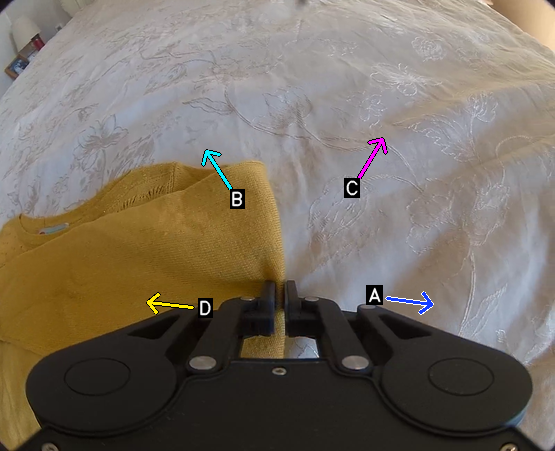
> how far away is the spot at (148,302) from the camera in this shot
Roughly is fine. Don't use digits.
fourteen centimetres
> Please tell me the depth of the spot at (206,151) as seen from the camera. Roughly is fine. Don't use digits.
nineteen centimetres
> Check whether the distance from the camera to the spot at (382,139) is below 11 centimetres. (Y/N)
N
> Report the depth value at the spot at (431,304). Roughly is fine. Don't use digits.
thirteen centimetres
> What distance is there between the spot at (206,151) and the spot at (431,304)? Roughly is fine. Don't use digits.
nineteen centimetres
